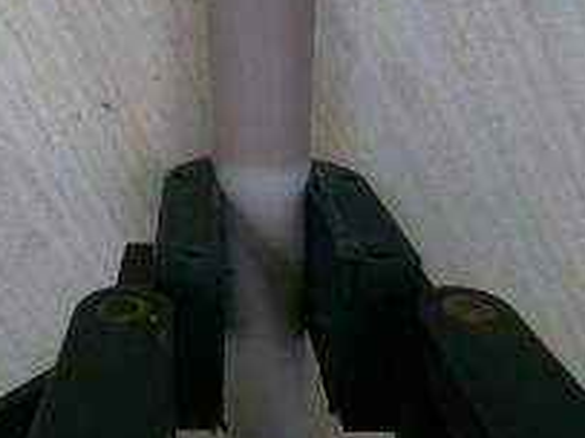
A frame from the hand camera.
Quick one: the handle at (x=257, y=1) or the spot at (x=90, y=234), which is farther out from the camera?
spot at (x=90, y=234)
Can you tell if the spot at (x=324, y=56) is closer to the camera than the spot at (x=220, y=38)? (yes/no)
no
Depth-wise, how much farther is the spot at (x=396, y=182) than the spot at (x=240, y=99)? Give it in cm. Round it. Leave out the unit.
4
